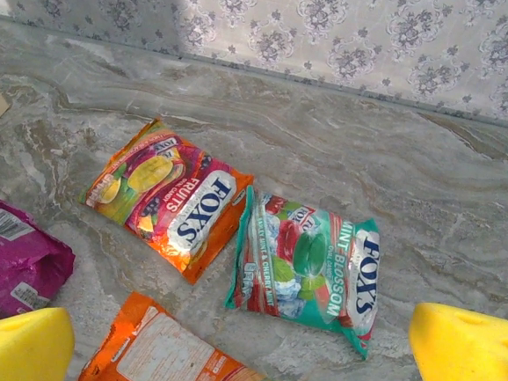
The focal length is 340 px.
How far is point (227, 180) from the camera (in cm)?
36.7
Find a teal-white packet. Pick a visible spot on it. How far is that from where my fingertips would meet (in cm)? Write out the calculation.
Where the fingertips would meet: pixel (242, 322), depth ≈ 9.3 cm
Teal-white packet: pixel (308, 262), depth ≈ 31.3 cm
Forward = object depth - fingertip depth = 31.3 - 9.3 = 22.0 cm
Right of the fingertips ≈ 6.3 cm
Down from the fingertips ≈ 2.9 cm
Distance = √(forward² + right² + down²) = √(22.0² + 6.3² + 2.9²) = 23.1 cm
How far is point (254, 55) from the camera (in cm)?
51.2
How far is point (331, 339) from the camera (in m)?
0.32
